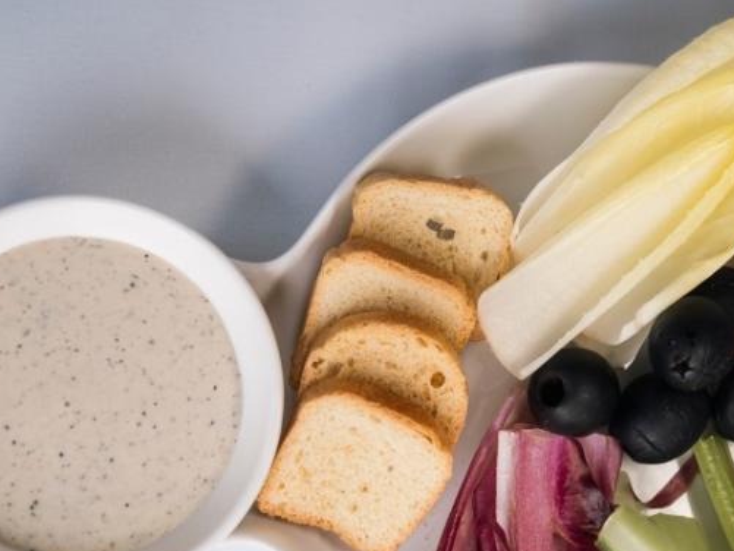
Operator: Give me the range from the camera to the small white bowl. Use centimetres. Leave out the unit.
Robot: 39.9
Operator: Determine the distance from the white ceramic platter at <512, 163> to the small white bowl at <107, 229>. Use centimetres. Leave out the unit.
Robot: 12.7
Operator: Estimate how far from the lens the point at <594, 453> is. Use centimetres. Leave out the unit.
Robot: 43.6
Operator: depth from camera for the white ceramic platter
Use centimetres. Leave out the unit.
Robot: 45.1
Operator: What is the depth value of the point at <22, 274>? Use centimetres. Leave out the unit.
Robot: 39.6
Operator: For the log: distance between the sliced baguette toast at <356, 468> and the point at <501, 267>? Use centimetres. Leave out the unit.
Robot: 7.5
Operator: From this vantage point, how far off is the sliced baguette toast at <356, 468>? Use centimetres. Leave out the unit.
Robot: 42.5
